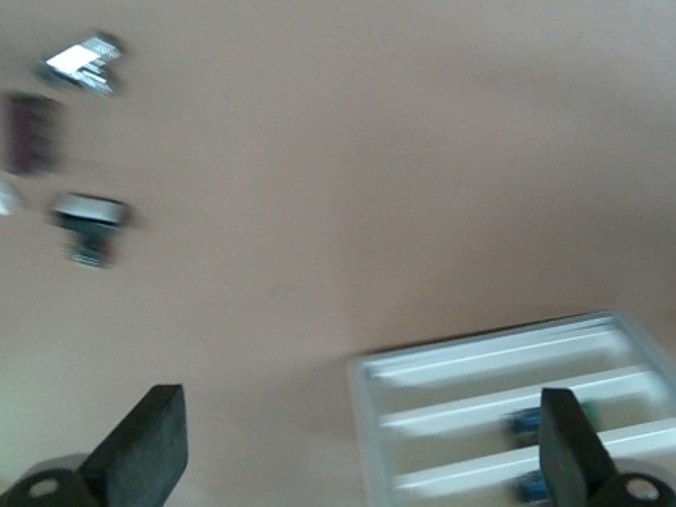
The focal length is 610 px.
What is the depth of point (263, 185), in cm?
53.7
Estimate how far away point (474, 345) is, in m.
0.62
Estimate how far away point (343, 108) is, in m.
0.52
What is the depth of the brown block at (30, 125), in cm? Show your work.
Real span ~ 6.4 cm
Edges: (30, 94), (30, 176)
Span in the image = 176 - 94 = 82 px
Distance = focal length * real span / span in the image = 610 * 6.4 / 82 = 47.6 cm
